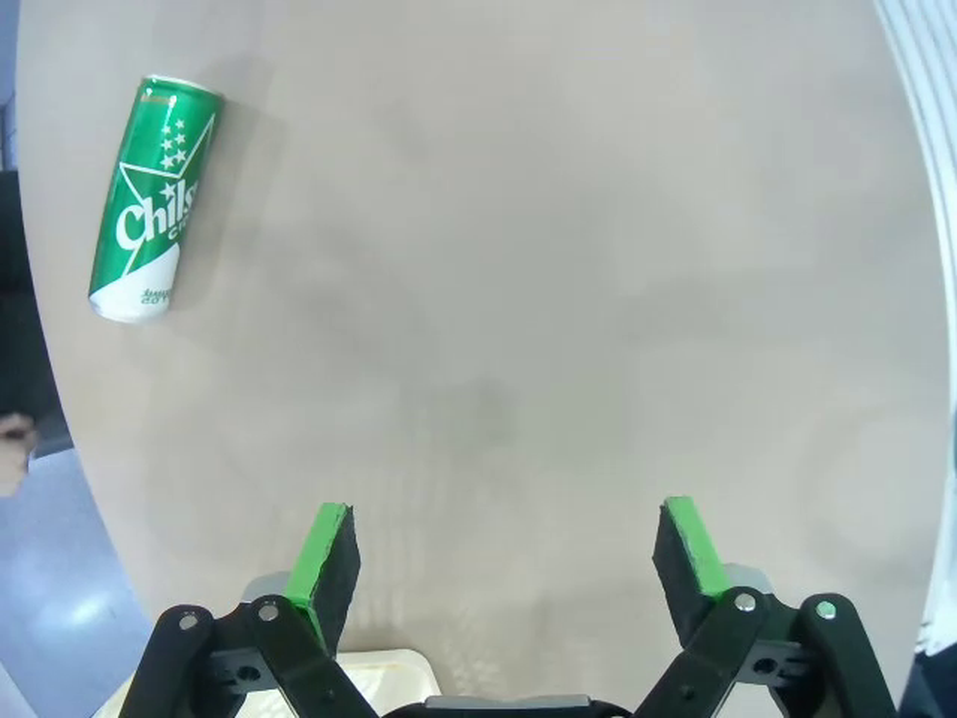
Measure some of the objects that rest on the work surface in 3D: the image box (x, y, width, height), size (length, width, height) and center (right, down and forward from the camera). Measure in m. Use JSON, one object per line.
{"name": "green soda can", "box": [88, 75, 135, 248], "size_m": [0.131, 0.045, 0.049], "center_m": [-0.174, -0.087, 0.255]}

